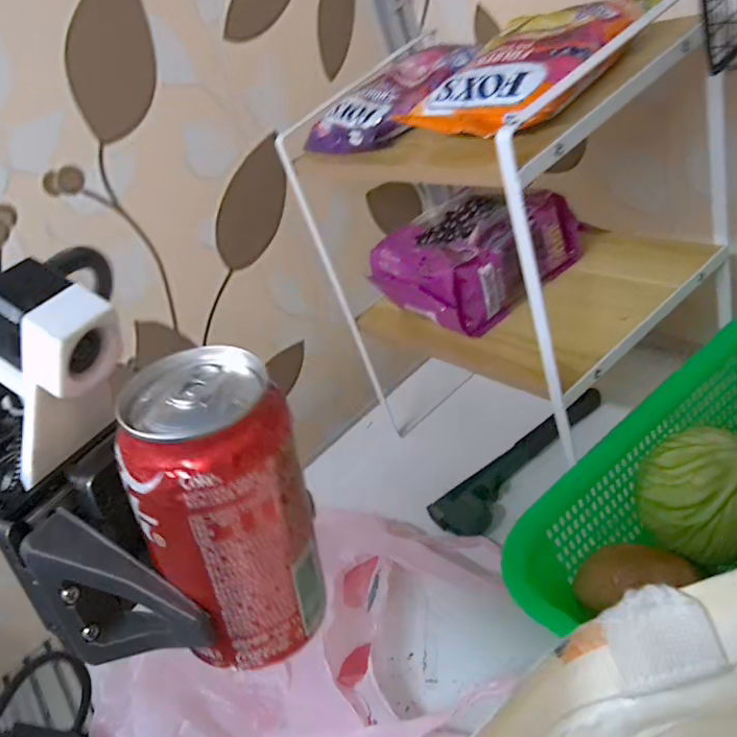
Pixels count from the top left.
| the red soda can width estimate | 59 mm |
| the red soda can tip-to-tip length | 117 mm |
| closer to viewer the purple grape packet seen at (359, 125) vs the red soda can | the red soda can |
